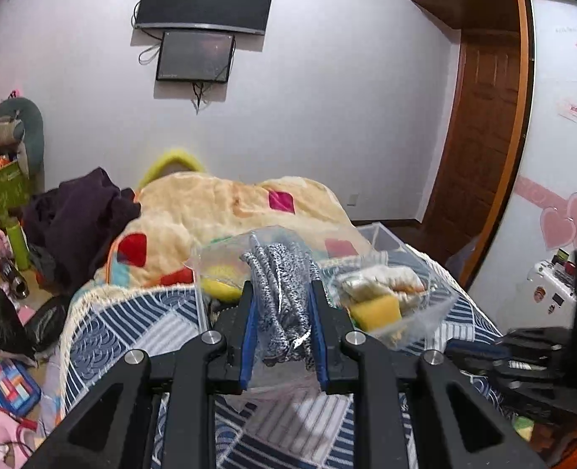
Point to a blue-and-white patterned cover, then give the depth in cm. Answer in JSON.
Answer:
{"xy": [125, 330], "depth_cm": 24.0}

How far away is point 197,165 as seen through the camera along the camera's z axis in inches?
55.65

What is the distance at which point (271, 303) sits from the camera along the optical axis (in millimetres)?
103

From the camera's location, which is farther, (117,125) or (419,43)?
(419,43)

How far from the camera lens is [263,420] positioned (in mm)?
185

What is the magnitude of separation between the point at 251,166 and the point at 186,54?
31.69 inches

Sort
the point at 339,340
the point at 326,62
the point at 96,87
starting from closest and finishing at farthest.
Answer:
1. the point at 339,340
2. the point at 96,87
3. the point at 326,62

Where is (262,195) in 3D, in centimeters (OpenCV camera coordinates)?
(-8.1, -12.1, 78.6)

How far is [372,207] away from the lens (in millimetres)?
2114

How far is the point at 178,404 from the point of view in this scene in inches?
2.03

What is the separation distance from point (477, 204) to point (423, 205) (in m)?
0.64

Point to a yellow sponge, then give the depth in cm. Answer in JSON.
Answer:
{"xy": [377, 309], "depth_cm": 22.6}

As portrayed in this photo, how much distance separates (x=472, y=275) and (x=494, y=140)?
112.7 centimetres

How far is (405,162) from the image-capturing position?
200.3 centimetres

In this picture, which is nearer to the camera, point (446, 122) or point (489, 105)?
point (489, 105)

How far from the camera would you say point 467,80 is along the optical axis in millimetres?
1556

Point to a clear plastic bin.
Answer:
(432, 305)

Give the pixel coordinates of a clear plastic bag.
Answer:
(276, 255)

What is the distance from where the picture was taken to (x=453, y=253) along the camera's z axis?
193.5cm

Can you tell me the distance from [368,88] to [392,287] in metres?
1.75

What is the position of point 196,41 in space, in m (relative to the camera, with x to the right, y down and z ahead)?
(-0.481, -1.001, 1.002)
